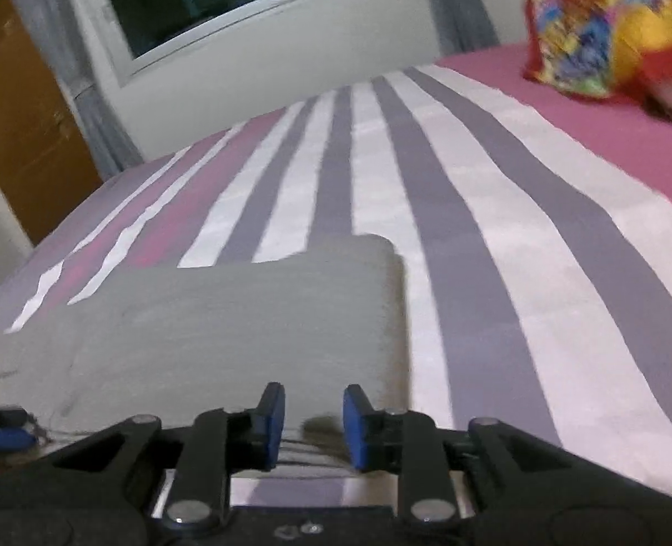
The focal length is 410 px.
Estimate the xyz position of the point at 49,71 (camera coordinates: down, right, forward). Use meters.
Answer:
(-1.154, -1.556, 1.690)

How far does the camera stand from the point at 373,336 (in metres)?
0.234

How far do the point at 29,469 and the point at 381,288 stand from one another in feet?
0.763

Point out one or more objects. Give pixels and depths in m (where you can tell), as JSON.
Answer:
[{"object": "pants", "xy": [239, 329]}, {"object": "wooden door", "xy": [18, 112], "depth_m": 1.715}, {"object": "bedsheet", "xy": [517, 263], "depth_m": 0.258}]

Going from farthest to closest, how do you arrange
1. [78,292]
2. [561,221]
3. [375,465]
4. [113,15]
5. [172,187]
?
1. [113,15]
2. [172,187]
3. [78,292]
4. [561,221]
5. [375,465]

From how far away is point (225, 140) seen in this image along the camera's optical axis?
40.66 inches

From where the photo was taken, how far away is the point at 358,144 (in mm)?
576

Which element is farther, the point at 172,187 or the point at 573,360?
the point at 172,187

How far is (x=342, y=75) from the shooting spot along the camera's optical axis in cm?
188.0

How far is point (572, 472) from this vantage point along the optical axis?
0.200ft

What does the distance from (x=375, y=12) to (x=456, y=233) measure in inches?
74.72

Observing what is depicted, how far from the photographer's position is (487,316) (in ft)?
0.757

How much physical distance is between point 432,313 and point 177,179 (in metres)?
0.758

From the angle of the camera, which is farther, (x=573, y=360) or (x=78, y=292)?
(x=78, y=292)

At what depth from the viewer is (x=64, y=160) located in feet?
6.348

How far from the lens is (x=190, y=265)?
428mm

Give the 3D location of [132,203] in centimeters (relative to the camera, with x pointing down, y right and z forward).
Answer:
(-16.2, -45.1, 83.8)

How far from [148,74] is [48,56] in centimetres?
56.9
